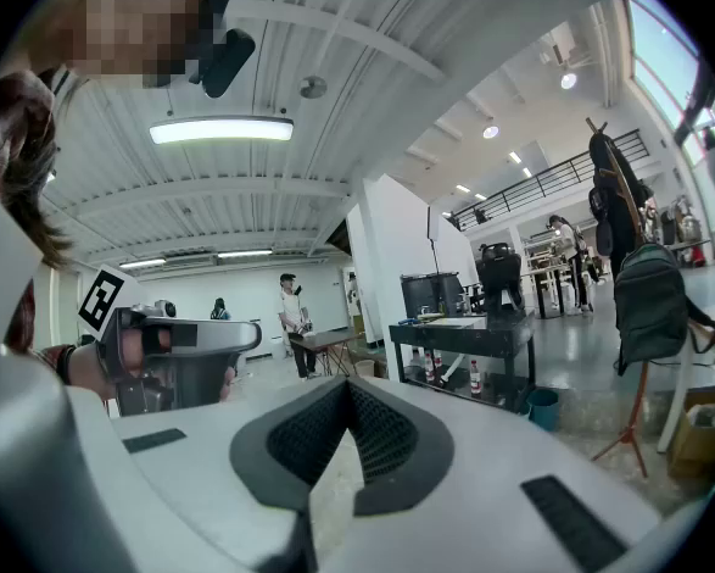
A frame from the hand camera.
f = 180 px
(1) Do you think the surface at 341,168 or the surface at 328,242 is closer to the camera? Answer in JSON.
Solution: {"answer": "surface at 341,168"}
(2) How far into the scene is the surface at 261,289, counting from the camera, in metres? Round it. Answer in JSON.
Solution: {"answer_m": 4.4}
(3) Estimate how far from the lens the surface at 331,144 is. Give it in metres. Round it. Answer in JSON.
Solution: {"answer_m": 1.8}
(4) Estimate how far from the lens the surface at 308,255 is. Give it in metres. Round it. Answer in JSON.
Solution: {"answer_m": 4.7}
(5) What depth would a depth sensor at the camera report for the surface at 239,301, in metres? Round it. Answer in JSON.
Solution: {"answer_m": 4.1}
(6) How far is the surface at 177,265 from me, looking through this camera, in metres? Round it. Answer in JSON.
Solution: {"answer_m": 3.4}
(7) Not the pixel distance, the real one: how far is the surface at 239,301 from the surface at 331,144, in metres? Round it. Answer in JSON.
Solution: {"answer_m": 4.0}
